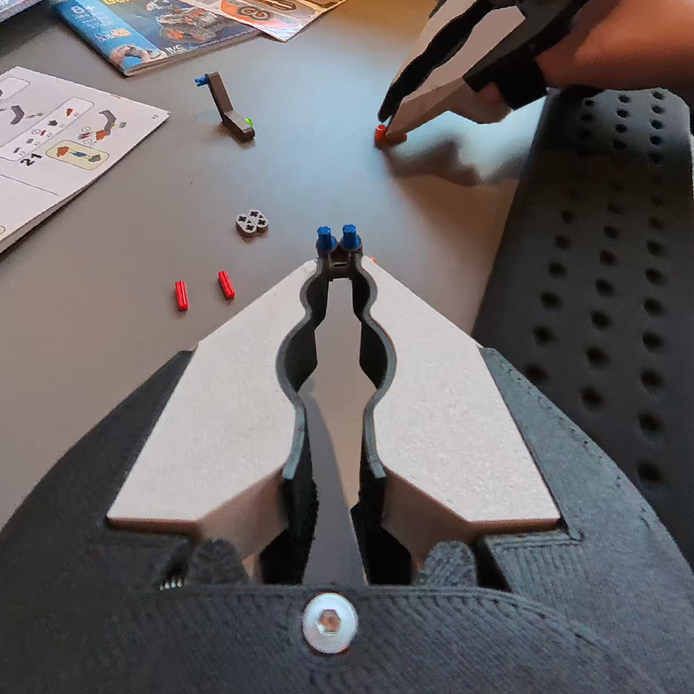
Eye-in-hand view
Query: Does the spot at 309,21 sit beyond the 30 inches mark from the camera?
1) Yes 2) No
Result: 2) No
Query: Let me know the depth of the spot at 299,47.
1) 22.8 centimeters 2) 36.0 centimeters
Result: 2) 36.0 centimeters
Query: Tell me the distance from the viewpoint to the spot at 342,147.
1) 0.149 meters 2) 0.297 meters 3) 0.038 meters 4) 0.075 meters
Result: 2) 0.297 meters
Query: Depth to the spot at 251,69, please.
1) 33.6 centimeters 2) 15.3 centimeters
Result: 1) 33.6 centimeters
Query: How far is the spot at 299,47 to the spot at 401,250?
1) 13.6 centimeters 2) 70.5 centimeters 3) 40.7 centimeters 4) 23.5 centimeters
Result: 4) 23.5 centimeters
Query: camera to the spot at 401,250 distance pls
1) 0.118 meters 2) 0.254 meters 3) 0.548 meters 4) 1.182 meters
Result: 2) 0.254 meters
